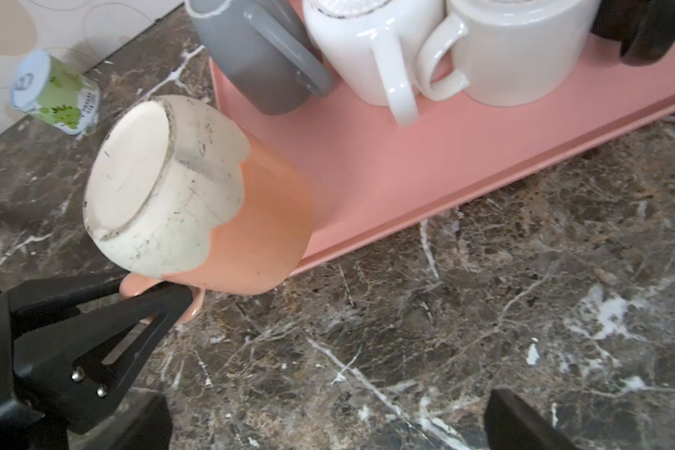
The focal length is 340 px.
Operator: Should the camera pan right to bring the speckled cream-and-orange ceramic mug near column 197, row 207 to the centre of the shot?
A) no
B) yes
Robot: A
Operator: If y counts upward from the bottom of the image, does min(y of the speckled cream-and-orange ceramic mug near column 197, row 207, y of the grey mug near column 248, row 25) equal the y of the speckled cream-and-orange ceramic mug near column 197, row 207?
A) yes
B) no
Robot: A
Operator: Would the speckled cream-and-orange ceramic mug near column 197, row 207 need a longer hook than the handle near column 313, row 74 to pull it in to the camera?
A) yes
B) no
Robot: B
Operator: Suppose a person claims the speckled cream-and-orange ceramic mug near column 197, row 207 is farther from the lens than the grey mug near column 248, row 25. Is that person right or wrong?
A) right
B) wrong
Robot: B
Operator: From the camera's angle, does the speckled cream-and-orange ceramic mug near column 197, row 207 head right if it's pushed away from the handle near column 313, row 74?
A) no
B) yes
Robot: A
